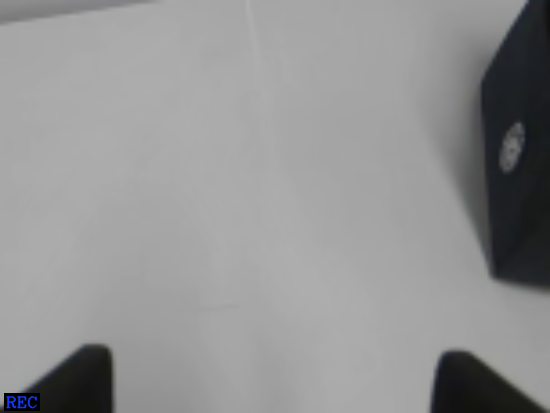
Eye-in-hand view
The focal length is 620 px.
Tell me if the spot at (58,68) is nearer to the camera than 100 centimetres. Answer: yes
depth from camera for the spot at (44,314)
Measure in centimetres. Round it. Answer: 40 centimetres
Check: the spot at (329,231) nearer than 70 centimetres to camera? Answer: yes
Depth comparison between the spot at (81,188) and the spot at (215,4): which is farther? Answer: the spot at (215,4)
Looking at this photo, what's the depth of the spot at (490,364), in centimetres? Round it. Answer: 36 centimetres
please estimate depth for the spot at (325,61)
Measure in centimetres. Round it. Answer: 57 centimetres
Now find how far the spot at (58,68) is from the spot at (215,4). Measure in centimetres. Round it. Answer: 17 centimetres
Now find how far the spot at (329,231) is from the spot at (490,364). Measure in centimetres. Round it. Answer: 13 centimetres
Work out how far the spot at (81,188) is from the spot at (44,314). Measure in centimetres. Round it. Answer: 11 centimetres
